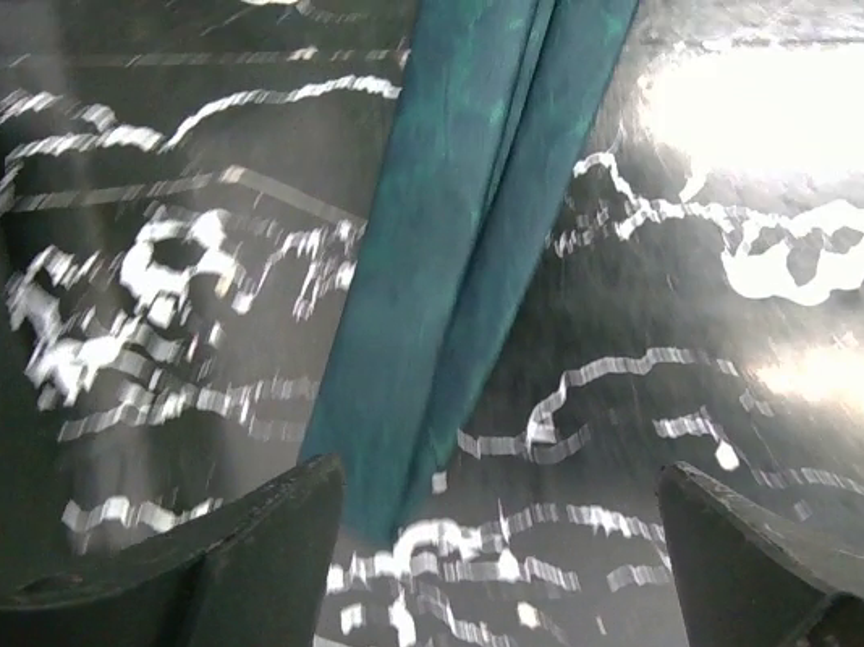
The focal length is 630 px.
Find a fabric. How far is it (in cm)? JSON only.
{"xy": [507, 76], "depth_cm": 15.9}
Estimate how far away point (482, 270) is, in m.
0.181
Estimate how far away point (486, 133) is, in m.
0.163
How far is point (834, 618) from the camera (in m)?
0.069
